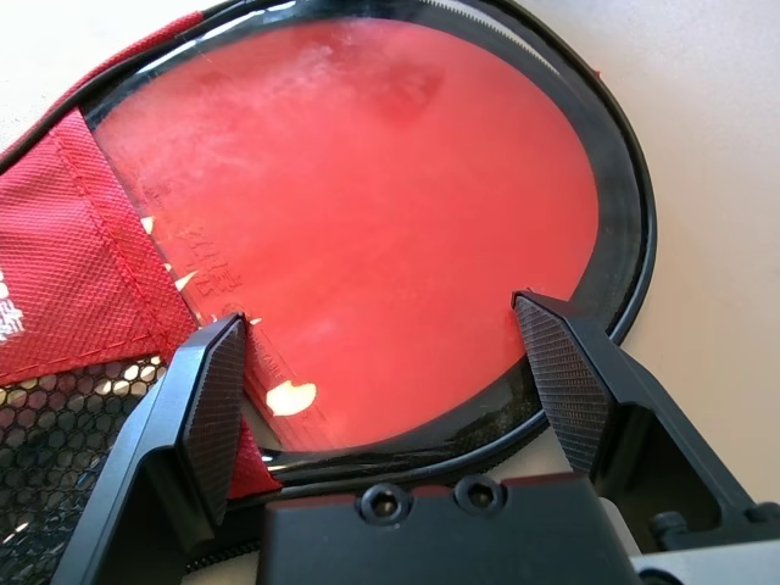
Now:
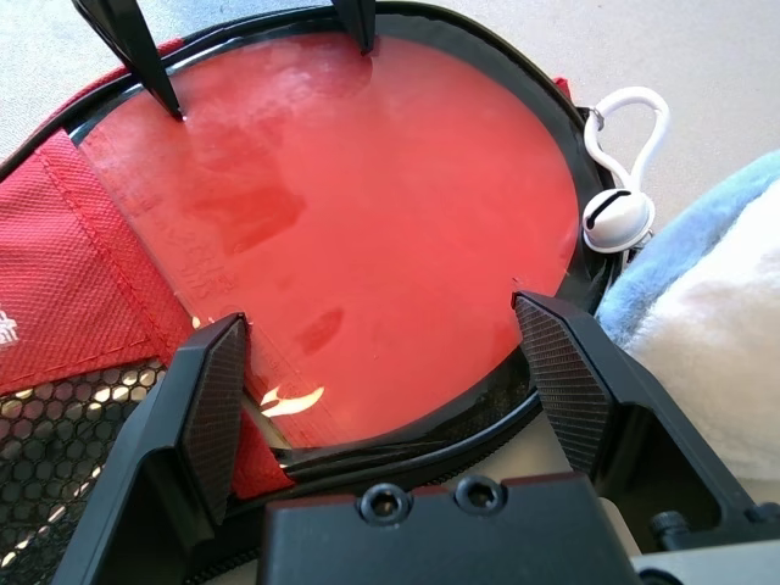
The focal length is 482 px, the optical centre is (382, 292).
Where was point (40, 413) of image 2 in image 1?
[44, 404]
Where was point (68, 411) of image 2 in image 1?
[71, 402]
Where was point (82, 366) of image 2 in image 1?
[84, 359]
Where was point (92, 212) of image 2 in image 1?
[100, 200]
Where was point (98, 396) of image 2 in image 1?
[99, 389]
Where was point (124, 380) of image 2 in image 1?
[125, 375]
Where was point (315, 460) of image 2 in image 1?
[307, 466]
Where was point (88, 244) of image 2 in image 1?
[95, 233]
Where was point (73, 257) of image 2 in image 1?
[82, 248]
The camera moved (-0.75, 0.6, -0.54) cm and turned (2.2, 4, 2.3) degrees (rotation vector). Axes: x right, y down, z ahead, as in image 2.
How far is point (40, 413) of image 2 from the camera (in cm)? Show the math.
Match in image 1: (44, 404)
Lens distortion: small
With the camera's turn undone = (44, 404) rotated by (-2.2, -4, -2.3) degrees = (-7, 445)
Shift in x = -7 - 40 = -47 px
Pixels from centre = -7 - 382 = -389 px
Depth = (focal length · move right - pixels from centre · move ahead) / shift = (482 · (-0.75) - (-389) · (-0.54)) / (-47) = (-361.5 - 210.06) / (-47) = -571.56 / (-47) = 12.2 cm
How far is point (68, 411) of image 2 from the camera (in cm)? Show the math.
Match in image 1: (71, 402)
Lens distortion: small
With the camera's turn undone = (71, 402) rotated by (-2.2, -4, -2.3) degrees = (23, 442)
Shift in x = 23 - 68 = -45 px
Pixels from centre = 23 - 382 = -359 px
Depth = (focal length · move right - pixels from centre · move ahead) / shift = (482 · (-0.75) - (-359) · (-0.54)) / (-45) = (-361.5 - 193.86) / (-45) = -555.36 / (-45) = 12.3 cm
